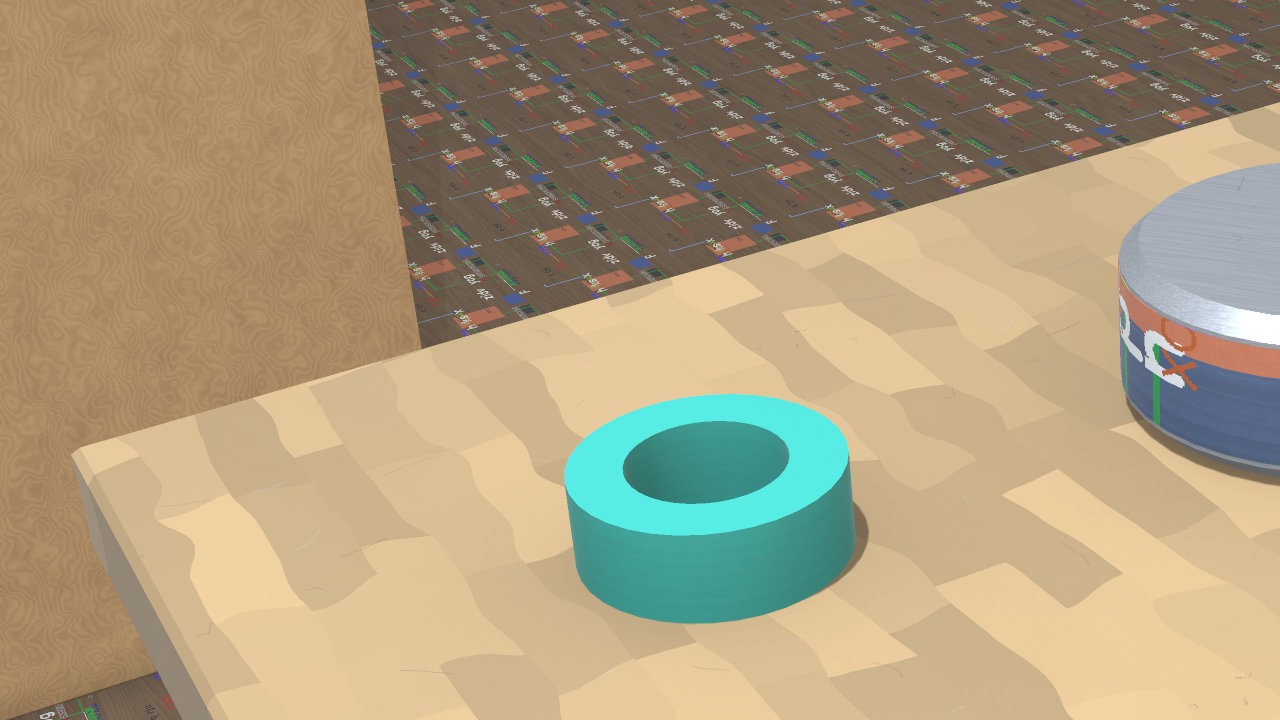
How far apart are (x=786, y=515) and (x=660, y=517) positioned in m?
0.023

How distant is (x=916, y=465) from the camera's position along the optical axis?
0.502 meters

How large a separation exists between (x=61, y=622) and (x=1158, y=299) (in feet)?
5.797

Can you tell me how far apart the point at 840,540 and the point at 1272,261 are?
0.104 metres

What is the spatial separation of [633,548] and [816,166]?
2632 millimetres

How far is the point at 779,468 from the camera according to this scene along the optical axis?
48.3 centimetres

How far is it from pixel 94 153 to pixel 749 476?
1.576m

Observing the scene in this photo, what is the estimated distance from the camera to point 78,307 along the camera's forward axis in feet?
6.660

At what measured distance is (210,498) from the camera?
20.52 inches

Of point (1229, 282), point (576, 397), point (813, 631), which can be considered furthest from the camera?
point (576, 397)

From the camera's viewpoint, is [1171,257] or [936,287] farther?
[936,287]

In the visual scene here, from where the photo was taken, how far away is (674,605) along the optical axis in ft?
1.501

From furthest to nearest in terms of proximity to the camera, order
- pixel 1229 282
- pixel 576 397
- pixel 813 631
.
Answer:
1. pixel 576 397
2. pixel 1229 282
3. pixel 813 631

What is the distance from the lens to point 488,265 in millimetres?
2902

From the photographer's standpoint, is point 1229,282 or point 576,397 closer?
point 1229,282

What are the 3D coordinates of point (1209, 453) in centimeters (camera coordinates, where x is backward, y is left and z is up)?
(-48.6, -11.1, -1.8)

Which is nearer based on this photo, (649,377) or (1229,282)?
(1229,282)

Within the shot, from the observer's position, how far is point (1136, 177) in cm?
61.9

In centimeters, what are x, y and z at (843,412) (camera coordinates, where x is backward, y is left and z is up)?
(-52.5, -4.3, -1.1)

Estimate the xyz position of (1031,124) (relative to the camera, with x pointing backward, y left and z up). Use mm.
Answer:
(-3111, -491, 295)

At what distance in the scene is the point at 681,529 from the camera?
0.452 m

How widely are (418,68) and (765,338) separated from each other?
303.1cm

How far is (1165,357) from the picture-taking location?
0.486 meters
